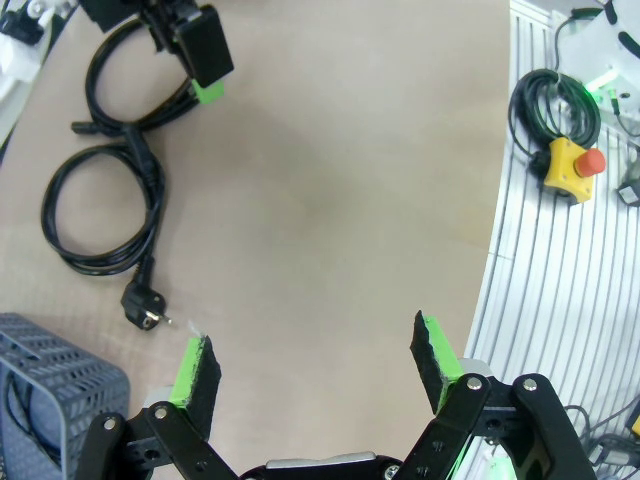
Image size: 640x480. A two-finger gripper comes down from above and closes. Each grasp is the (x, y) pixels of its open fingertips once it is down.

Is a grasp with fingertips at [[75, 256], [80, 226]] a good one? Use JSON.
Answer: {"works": false, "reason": "too_narrow"}

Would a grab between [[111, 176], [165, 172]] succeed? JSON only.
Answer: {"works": false, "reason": "slips"}

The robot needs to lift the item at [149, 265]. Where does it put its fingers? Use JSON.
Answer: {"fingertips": [[87, 285], [95, 244]]}

